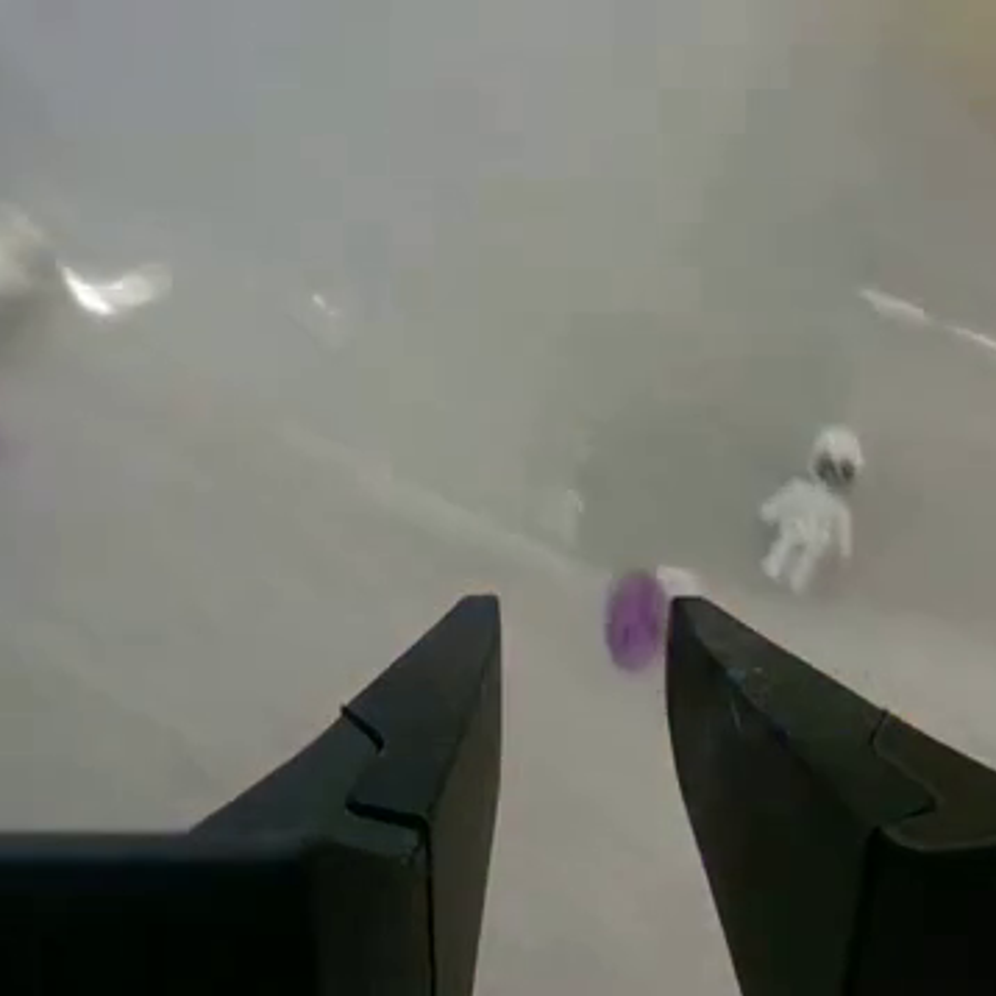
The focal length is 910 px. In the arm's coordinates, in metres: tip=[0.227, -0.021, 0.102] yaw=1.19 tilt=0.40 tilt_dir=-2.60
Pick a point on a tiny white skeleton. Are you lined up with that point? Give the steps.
Tiny white skeleton: pixel (805, 510)
Spot straight below the gripper: (716, 523)
Error right in the picture ≈ 0.020 m
Error up in the picture ≈ 0.004 m
Picture right, in the arm's axes = (cos(yaw), sin(yaw)) = (cos(1.19), sin(1.19)) = (0.372, 0.928)
Picture up, in the arm's axes = (-sin(yaw), cos(yaw)) = (-0.928, 0.372)
Move = error right * picture right + error up * picture up = 0.020 * (0.372, 0.928) + 0.004 * (-0.928, 0.372) = (0.004, 0.020) m
New position = tip + move = (0.227, -0.021) + (0.004, 0.020) = (0.231, -0.001) m
Length of the move = sqrt(0.004^2 + 0.020^2) = 0.02040 m
Lined up (within 0.02 m)? 0.02040 >= 0.02, so no
